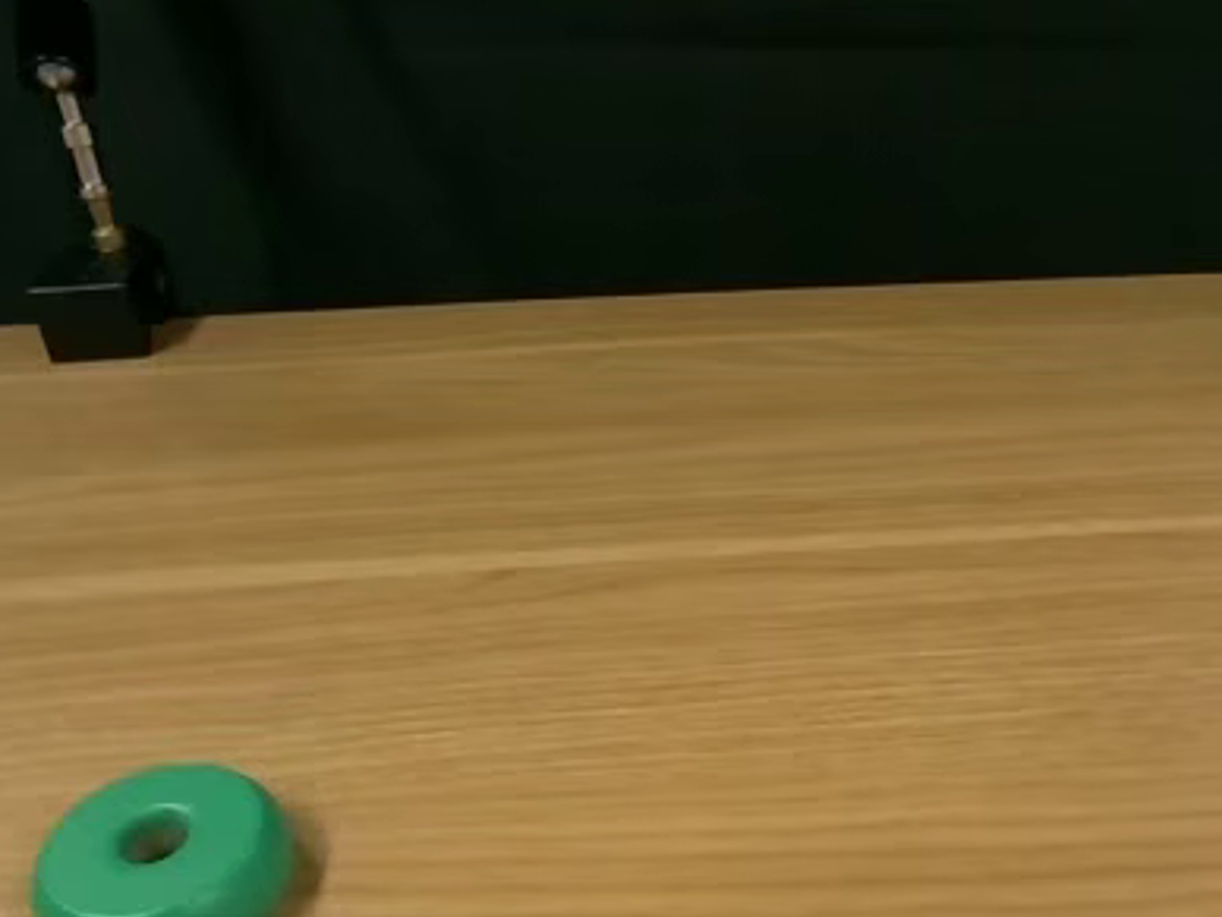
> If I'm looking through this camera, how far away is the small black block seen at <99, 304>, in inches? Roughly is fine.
It's about 21 in away.
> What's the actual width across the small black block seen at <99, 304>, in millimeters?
That'd be about 67 mm.
